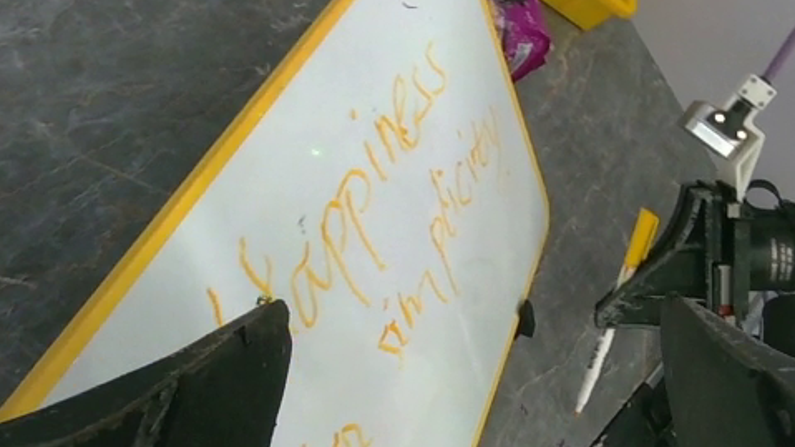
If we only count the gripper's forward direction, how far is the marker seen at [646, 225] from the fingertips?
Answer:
Estimated 22.3 centimetres.
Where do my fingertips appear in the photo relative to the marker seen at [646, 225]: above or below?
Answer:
The fingertips appear below the marker seen at [646, 225] in the photo.
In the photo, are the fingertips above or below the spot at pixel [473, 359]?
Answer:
The fingertips appear above the spot at pixel [473, 359] in the photo.
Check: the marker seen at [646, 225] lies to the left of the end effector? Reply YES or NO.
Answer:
NO
